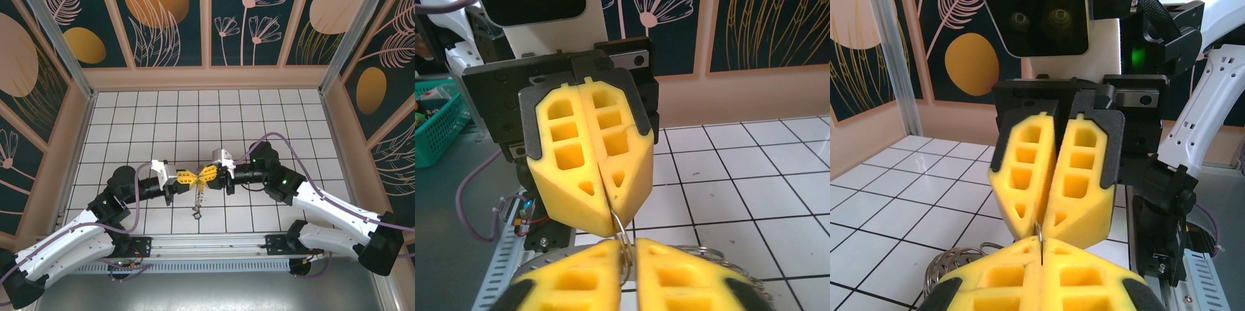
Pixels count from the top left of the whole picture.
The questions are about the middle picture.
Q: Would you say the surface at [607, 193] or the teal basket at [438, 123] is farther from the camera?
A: The teal basket at [438, 123]
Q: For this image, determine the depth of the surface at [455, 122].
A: 69.2 cm
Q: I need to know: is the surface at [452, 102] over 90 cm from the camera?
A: No
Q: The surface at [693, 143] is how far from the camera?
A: 60.7 cm
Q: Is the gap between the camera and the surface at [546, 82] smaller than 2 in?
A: No
